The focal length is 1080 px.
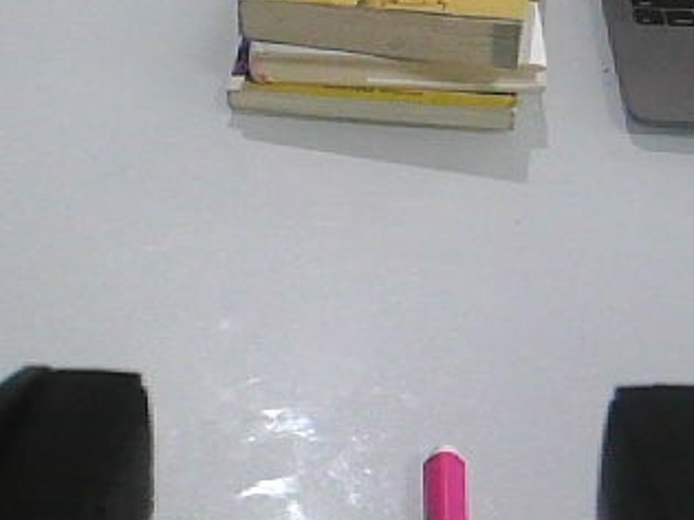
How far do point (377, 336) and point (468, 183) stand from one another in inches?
4.39

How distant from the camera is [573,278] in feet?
1.623

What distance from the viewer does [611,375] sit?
455 millimetres

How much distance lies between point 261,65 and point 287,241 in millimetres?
109

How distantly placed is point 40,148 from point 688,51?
0.361 metres

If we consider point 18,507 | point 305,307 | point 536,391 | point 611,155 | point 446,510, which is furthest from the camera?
point 611,155

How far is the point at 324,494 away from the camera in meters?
0.414

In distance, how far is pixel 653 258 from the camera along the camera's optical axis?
504 millimetres

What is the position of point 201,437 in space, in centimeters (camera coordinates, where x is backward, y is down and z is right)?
(-43.2, 6.9, -5.7)

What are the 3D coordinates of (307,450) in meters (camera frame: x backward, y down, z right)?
(-0.427, 0.074, -0.015)

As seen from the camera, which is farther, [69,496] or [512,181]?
[512,181]

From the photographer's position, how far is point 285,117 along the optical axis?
57.5 cm

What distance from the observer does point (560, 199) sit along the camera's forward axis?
0.533m

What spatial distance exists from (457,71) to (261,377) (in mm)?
203

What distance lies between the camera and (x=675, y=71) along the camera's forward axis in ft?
1.954

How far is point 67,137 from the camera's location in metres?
0.560

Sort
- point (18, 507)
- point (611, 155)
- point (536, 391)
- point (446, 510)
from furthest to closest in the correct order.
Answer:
point (611, 155) → point (536, 391) → point (446, 510) → point (18, 507)

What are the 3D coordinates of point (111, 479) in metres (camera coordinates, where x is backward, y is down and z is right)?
(-0.094, 0.018, -0.020)

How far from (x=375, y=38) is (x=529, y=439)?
22.4 centimetres

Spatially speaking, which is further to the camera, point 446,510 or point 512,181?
point 512,181

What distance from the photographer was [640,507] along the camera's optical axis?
0.308 ft

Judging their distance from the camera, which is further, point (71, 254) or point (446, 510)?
point (71, 254)

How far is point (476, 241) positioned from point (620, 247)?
0.223 feet
